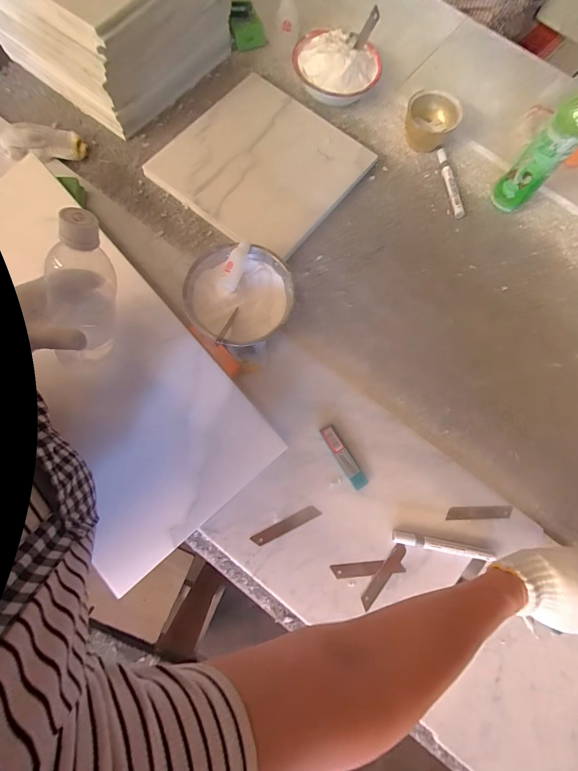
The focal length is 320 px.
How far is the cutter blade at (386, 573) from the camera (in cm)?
44.1
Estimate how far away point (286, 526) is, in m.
0.45
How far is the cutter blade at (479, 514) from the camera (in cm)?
46.9
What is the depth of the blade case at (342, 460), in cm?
47.0
